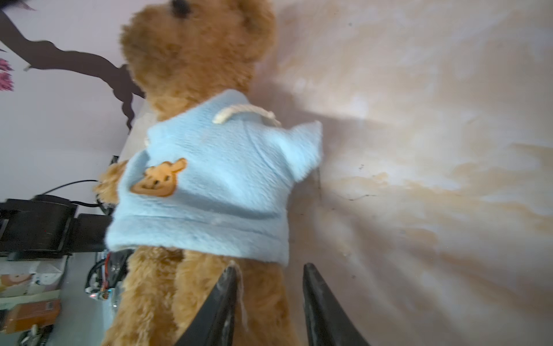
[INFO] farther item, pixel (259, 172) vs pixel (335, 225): pixel (335, 225)
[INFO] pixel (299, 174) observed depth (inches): 4.4
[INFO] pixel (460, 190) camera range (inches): 3.9
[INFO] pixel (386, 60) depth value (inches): 5.6
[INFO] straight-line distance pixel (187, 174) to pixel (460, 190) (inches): 5.9
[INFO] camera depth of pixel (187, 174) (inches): 4.6
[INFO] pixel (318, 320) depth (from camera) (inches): 2.9
